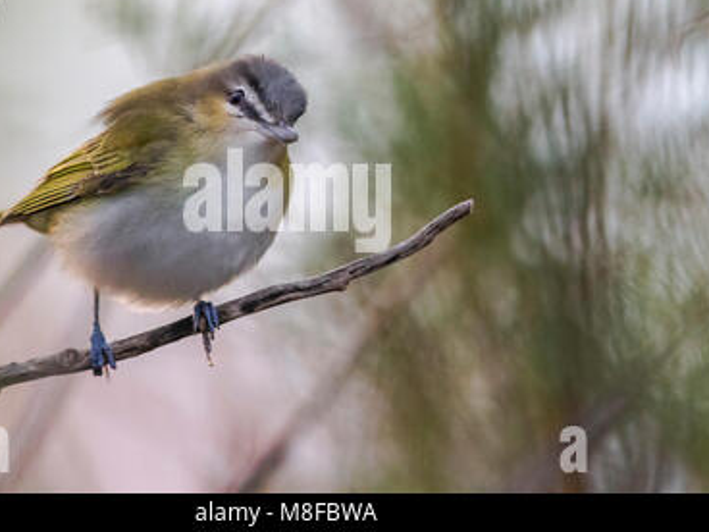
Q1. need width of the small bird at <151, 191>
Give it in centimetres.
A1. 5.2 cm

Q2. For this image, determine the depth of the small bird at <151, 191>. Give it in centimetres.
A2. 40.6 cm

